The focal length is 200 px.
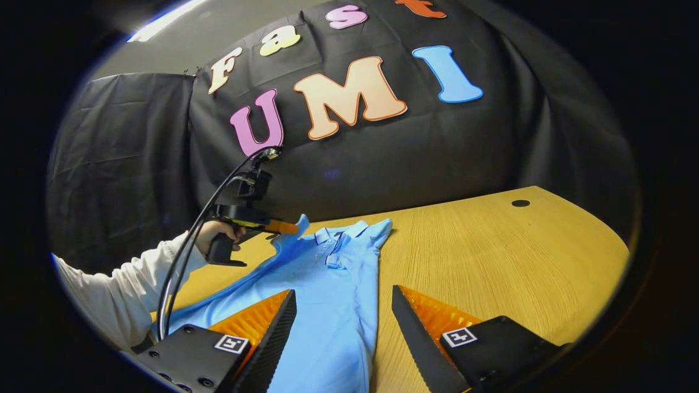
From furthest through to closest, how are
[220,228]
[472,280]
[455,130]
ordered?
1. [455,130]
2. [220,228]
3. [472,280]

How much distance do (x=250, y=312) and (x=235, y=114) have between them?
3.158 feet

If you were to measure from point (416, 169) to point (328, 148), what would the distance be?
32.1 centimetres

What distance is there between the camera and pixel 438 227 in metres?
0.44

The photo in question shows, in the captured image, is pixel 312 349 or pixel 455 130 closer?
pixel 312 349

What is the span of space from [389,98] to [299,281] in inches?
25.83

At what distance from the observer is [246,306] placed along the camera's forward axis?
10.34 inches

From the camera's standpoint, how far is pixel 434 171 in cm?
61.3

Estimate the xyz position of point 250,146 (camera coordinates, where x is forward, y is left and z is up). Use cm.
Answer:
(76.8, 42.8, 25.1)

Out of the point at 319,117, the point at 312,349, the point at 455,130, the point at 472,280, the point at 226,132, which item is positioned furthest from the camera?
the point at 226,132

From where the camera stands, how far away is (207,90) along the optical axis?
75.7cm

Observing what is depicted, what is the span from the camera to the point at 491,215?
40.8 centimetres

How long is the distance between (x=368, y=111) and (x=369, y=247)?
1.649 feet

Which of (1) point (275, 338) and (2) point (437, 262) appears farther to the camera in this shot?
(2) point (437, 262)

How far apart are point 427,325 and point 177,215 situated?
1.12 m

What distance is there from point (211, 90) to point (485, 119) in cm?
130.4

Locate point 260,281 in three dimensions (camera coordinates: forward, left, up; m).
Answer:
(0.347, 0.183, -0.199)

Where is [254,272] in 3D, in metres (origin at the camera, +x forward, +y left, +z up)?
(0.366, 0.206, -0.184)

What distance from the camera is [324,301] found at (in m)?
0.26

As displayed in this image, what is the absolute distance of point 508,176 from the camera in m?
0.53

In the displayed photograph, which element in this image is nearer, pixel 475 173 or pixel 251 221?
pixel 251 221

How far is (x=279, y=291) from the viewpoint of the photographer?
305 mm

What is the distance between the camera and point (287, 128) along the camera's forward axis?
713mm
